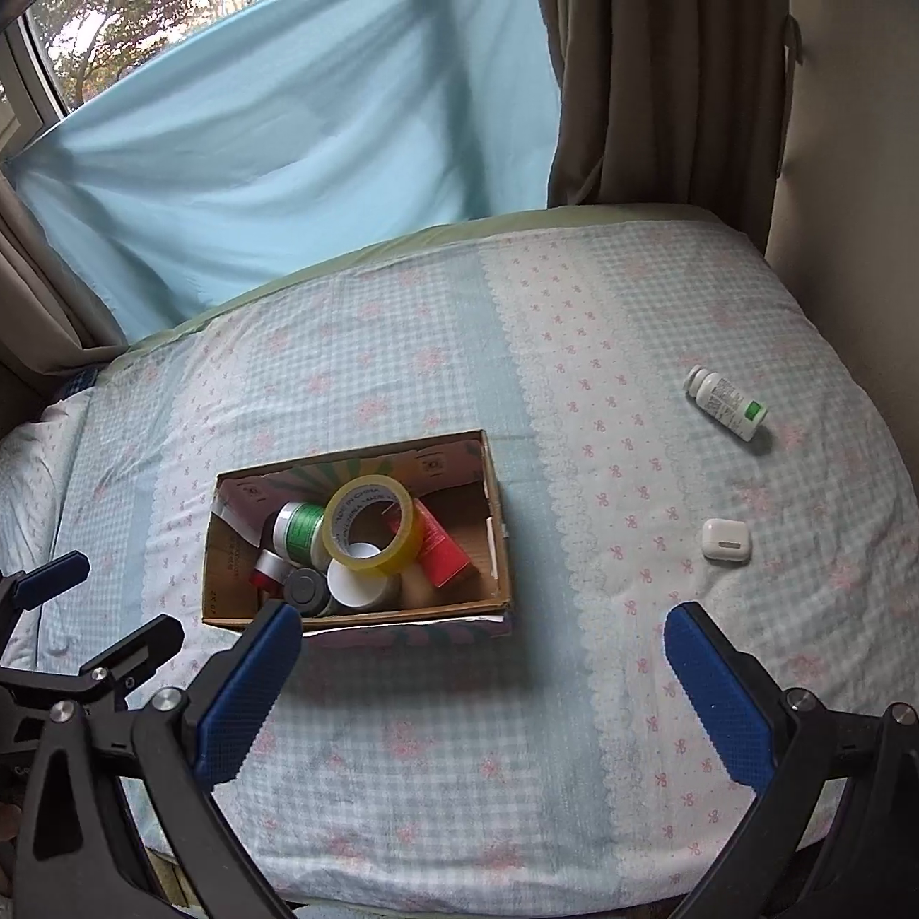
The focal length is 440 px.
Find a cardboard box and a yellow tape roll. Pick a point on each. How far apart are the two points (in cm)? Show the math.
Cardboard box: pixel (449, 470), depth ≈ 45.9 cm
Yellow tape roll: pixel (355, 495), depth ≈ 43.2 cm
Difference in the image plane ≈ 9.9 cm
Depth difference = 45.9 − 43.2 = 2.7 cm
Distance = √(difference in the image plane² + depth difference²) = √(9.9² + 2.7²) = 10.3 cm
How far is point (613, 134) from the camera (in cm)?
56.4
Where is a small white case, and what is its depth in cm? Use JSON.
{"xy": [724, 541], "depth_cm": 40.5}
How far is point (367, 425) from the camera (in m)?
0.550
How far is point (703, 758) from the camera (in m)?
0.320
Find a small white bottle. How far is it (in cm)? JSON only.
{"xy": [708, 387], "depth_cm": 45.5}
